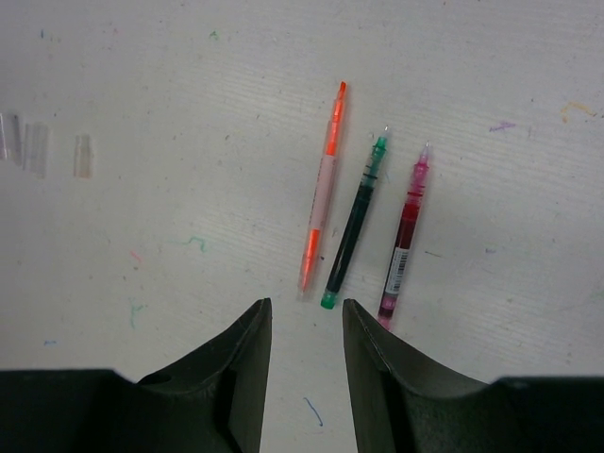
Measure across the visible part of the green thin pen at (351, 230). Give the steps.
True size ≈ 12.2 cm
Edges: (326, 307), (387, 126)
Apparent size = √((387 − 326)² + (307 − 126)²) = 191 px
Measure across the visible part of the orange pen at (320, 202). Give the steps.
True size ≈ 13.7 cm
Edges: (304, 291), (344, 82)
Apparent size = √((344 − 304)² + (291 − 82)²) = 213 px
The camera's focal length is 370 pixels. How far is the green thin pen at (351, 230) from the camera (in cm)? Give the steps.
Distance = focal length × true size / apparent size = 370 × 12.2 / 191 = 23.6 cm
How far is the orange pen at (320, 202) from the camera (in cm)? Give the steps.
Distance = focal length × true size / apparent size = 370 × 13.7 / 213 = 23.8 cm
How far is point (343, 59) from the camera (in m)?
0.229
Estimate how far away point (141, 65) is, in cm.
27.3
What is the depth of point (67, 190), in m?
0.311
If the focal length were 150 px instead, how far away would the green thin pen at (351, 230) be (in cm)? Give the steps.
Distance = focal length × true size / apparent size = 150 × 12.2 / 191 = 9.6 cm
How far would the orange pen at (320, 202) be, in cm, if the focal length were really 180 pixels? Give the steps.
Distance = focal length × true size / apparent size = 180 × 13.7 / 213 = 11.6 cm
